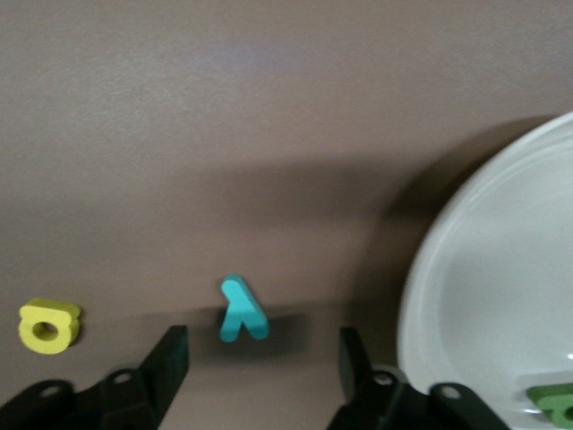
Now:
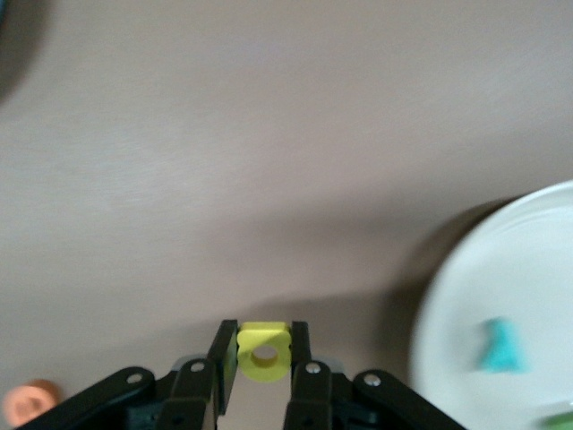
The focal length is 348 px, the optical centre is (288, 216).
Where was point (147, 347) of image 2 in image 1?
[67, 243]
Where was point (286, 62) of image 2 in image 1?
out of view
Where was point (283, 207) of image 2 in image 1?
[262, 80]
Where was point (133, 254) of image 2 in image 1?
[53, 119]
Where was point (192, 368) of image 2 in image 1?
on the gripper
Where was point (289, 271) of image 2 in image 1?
[260, 170]
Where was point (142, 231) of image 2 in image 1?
[66, 87]
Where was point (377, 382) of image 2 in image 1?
on the gripper
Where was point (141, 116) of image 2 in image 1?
out of view
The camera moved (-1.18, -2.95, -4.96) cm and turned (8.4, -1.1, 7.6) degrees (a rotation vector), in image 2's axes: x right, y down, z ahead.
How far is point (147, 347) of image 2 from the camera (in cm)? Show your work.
Same point in image 1: (67, 243)
Lens distortion: small
Corrected for the turn = (67, 243) rotated by (-8.4, 1.1, -7.6) degrees = (79, 324)
Parallax in x = 79 - 147 = -68 px
Pixels from centre = 79 - 288 = -209 px
Depth = (focal length * move right - pixels from centre * move ahead) / parallax = (348 * (-1.18) - (-209) * (-4.96)) / (-68) = (-410.64 - 1036.64) / (-68) = -1447.28 / (-68) = 21.3 cm
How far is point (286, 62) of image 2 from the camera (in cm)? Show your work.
Same point in image 1: out of view, so can't triangulate
Depth ~ 20.4 cm
